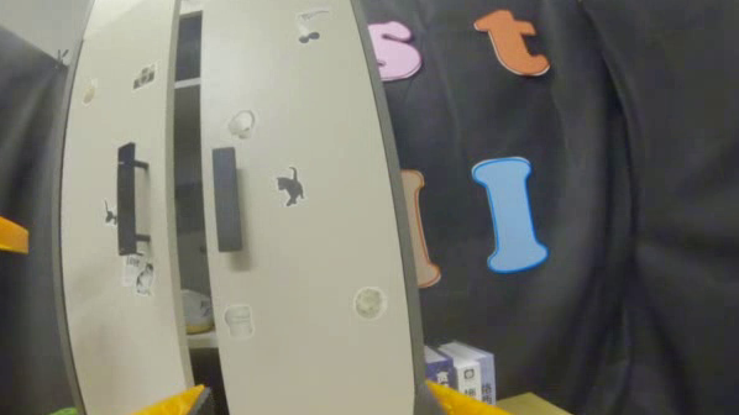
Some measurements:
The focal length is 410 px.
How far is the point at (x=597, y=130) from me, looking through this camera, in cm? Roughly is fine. 98
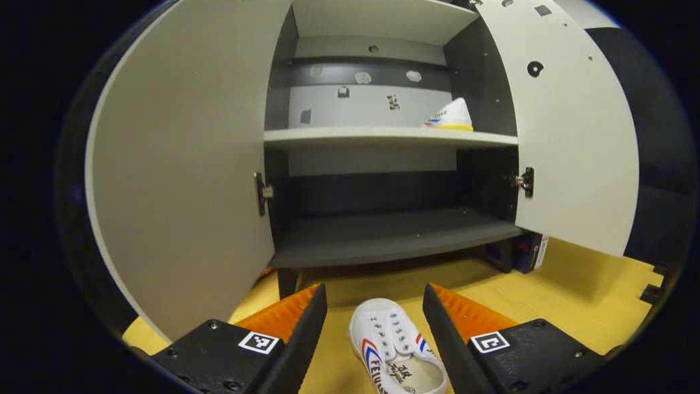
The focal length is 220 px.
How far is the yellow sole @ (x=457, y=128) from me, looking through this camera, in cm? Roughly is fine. 31
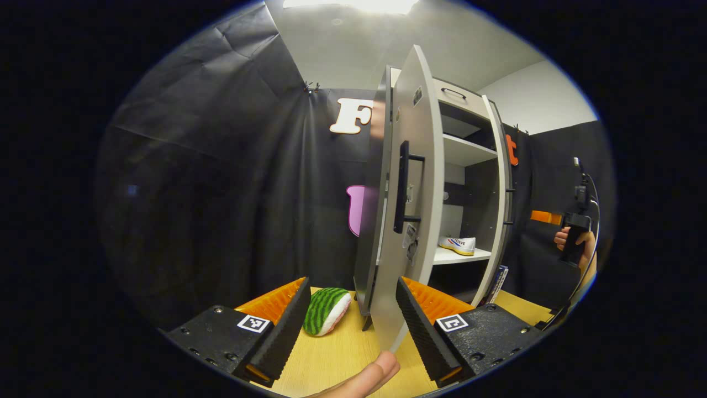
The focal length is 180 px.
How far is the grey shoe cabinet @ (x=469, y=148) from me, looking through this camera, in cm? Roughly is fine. 52
